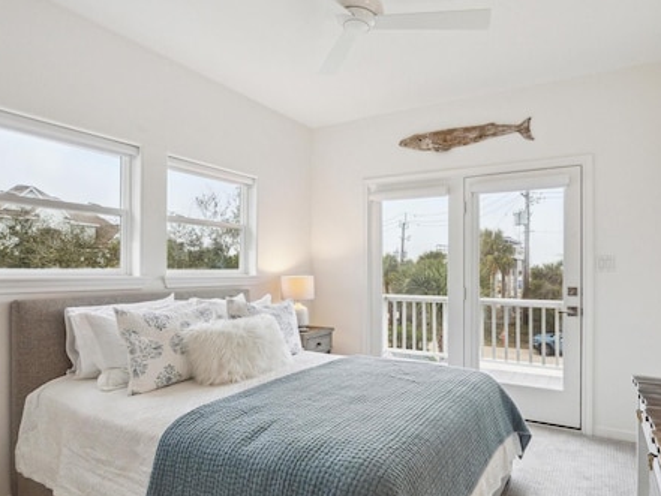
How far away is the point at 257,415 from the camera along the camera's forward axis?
5.38ft

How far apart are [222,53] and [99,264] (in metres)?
1.61

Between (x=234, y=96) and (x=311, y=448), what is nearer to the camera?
(x=311, y=448)

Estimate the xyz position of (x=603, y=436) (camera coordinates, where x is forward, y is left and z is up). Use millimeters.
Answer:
(2941, -2009, -1389)

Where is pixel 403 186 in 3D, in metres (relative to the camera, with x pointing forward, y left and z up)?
(4.00, -0.70, 0.56)

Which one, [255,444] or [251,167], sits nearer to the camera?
[255,444]

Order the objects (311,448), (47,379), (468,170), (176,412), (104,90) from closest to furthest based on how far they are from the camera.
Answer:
(311,448) → (176,412) → (47,379) → (104,90) → (468,170)

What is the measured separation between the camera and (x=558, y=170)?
324 centimetres

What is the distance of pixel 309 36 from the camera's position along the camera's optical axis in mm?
2812

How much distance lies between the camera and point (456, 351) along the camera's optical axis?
11.9 ft

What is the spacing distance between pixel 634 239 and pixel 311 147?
3.05 m

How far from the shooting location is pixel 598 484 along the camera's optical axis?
7.49ft

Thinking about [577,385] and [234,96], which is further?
[234,96]

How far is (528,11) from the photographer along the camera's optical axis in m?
2.41

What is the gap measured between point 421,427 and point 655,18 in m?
2.68

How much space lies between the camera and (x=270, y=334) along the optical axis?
250cm

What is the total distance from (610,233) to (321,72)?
2.32m

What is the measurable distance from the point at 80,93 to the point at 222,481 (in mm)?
2390

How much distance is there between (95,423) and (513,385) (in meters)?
2.92

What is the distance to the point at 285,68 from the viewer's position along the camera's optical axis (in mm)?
3238

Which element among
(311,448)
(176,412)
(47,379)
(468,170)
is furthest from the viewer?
(468,170)

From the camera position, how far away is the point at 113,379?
2.19m

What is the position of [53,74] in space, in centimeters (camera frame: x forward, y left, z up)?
(260, 152, 95)
